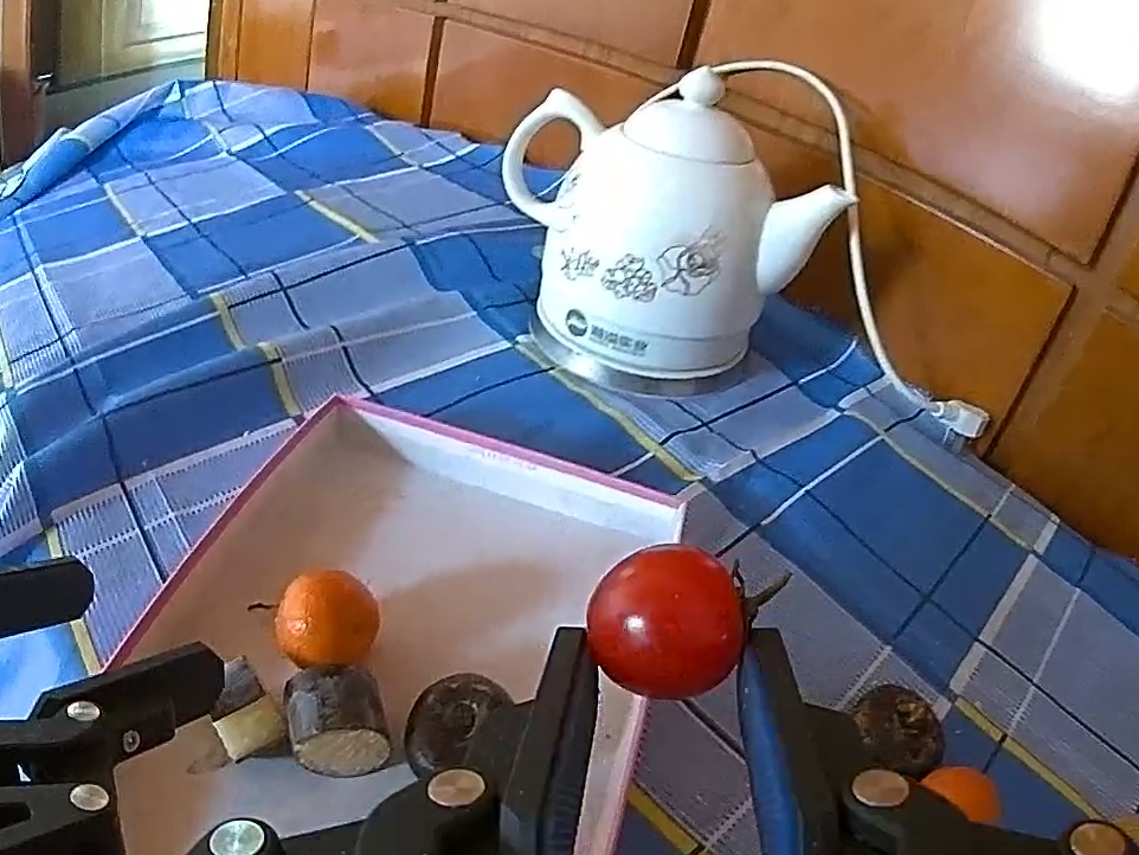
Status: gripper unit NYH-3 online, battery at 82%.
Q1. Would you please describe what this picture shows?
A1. A gripper holds a red tomato near a shallow pink-edged box containing an orange fruit and some dark cut pieces, with a white electric kettle behind it on a blue checked cloth.

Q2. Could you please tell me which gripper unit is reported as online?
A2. NYH-3

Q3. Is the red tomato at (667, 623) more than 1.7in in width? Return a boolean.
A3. false

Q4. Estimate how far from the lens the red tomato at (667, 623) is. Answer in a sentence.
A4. It's roughly 4.3in from the lens.

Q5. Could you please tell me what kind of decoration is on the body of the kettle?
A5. Flower line drawings

